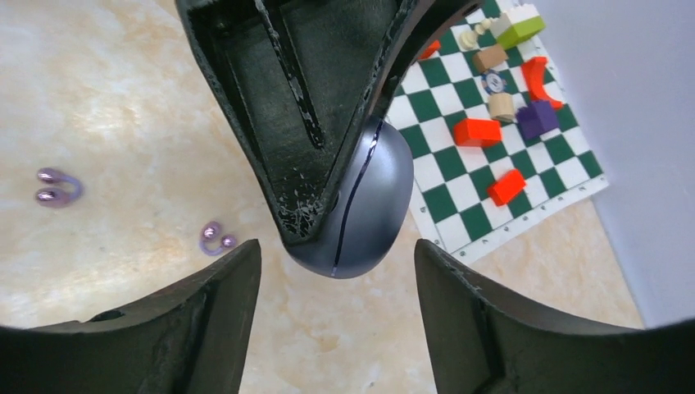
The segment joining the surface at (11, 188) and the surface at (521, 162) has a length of 51.4 centimeters.
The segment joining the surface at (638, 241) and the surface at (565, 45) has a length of 29.6 centimeters.
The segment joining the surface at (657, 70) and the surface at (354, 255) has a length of 50.9 centimeters.
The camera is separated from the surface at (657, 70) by 42.4 centimeters.
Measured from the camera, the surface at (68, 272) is 25.8 centimeters away.
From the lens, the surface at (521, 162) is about 45.8 centimeters away.
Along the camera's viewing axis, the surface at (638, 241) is 49.1 centimeters out.
